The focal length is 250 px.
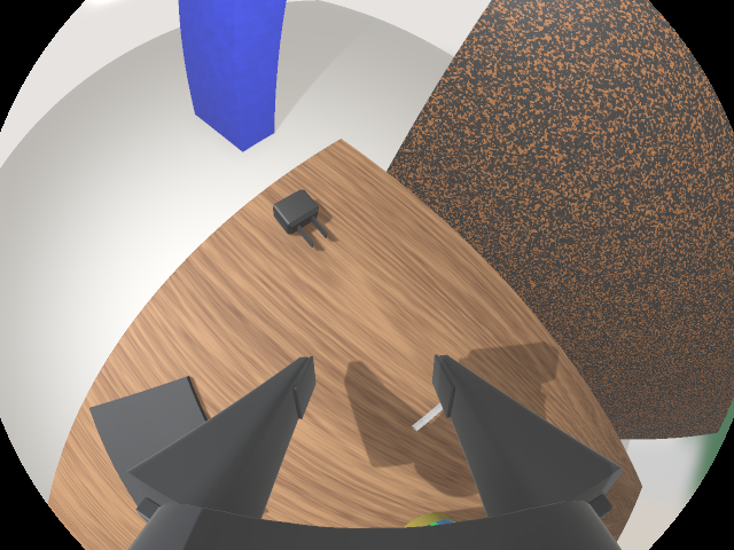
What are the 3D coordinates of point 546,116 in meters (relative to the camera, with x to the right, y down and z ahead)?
(0.275, -0.244, 0.248)

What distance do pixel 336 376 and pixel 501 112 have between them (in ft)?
1.417

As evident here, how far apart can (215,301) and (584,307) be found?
69.9 cm

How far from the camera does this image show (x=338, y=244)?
0.181m

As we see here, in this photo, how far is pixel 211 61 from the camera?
2.015 feet

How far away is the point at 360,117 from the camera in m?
1.385

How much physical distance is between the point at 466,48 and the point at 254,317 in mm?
451

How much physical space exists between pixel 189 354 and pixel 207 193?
112.6 centimetres

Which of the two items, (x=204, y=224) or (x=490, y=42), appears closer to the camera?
(x=490, y=42)

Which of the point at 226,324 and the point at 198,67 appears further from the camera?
the point at 198,67

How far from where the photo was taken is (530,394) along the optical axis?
19.2cm

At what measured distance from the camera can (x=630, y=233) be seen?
25.2 centimetres

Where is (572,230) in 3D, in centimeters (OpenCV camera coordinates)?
(39.4, -8.5, 34.8)

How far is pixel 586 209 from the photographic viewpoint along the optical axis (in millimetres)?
300

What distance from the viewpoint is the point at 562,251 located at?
39.3 centimetres

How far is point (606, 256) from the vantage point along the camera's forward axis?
1.044 ft

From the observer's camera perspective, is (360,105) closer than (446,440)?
No

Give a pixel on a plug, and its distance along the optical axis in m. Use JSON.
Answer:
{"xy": [298, 214], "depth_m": 0.162}
